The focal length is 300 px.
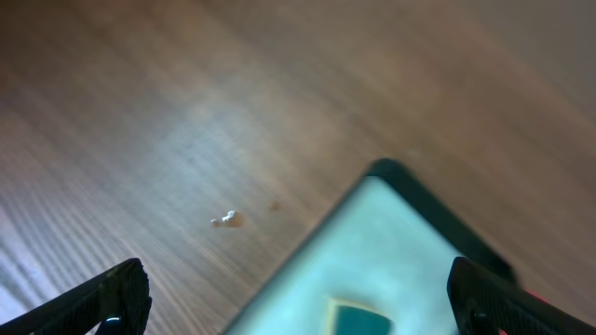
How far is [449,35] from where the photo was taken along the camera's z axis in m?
0.407

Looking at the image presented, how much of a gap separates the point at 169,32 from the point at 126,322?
33.6 centimetres

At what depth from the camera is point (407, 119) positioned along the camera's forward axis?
359 millimetres

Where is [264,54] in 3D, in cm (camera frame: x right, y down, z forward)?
(-3.9, -13.3, 35.2)

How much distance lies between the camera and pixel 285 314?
0.905 ft

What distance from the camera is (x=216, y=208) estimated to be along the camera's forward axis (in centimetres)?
29.5

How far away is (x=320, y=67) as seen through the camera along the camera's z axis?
14.15 inches

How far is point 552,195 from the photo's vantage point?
0.363 meters

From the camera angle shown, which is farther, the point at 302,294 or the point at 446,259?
the point at 446,259

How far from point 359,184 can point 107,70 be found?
0.959ft

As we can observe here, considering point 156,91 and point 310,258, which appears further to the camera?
point 156,91

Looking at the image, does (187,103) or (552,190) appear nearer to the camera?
(187,103)

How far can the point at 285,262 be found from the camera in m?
0.290

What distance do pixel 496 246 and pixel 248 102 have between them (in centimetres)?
31.8

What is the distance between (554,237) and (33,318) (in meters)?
0.456

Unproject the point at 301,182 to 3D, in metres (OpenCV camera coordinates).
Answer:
(0.003, 0.015, 0.316)

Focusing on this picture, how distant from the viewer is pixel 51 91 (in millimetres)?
299

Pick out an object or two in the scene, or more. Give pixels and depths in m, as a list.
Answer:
- small crumb [226,221]: 0.293 m
